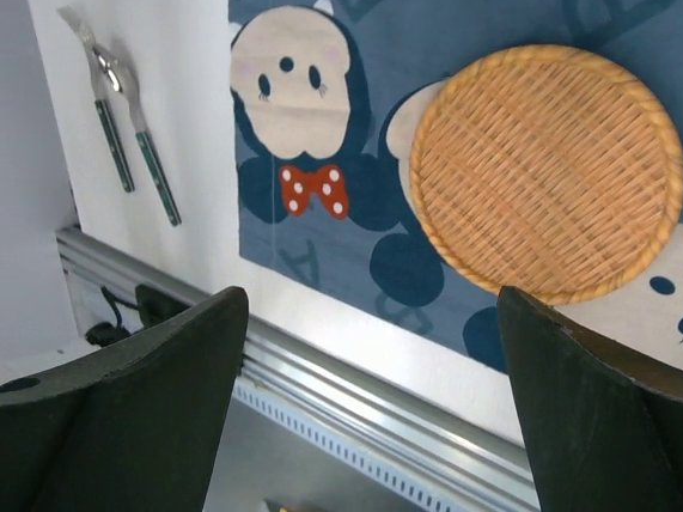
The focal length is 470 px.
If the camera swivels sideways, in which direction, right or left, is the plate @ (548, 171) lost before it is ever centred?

left

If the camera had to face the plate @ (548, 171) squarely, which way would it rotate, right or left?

right

